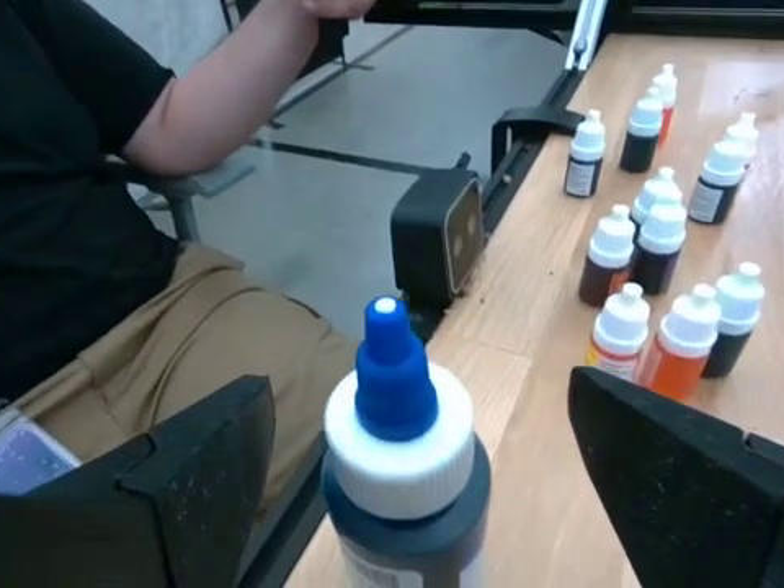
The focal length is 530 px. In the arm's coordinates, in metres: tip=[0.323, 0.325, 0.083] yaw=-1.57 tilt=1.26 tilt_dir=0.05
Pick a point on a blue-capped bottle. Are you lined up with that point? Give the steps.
Blue-capped bottle: at (405, 463)
Where the gripper would land if lowered vertically: (446, 578)
Gap right in the picture ≈ -0.004 m
Gap up in the picture ≈ -0.021 m, ignoring height (the point only appears above the landing spot because of the viewpoint)
Picture right, in the arm's axes = (cos(yaw), sin(yaw)) = (cos(-1.57), sin(-1.57)) = (0.001, -1.000)
Picture up, in the arm's axes = (-sin(yaw), cos(yaw)) = (1.000, 0.001)
Move = gap right · picture right + gap up · picture up = -0.004 · (0.001, -1.000) + (-0.021) · (1.000, 0.001) = (-0.021, 0.004) m
New position = tip + move = (0.323, 0.325) + (-0.021, 0.004) = (0.302, 0.329) m
Length of the move = √((-0.021)² + 0.004²) = 0.021 m
Lined up (within 0.02 m)? 0.021 ≥ 0.02, so no
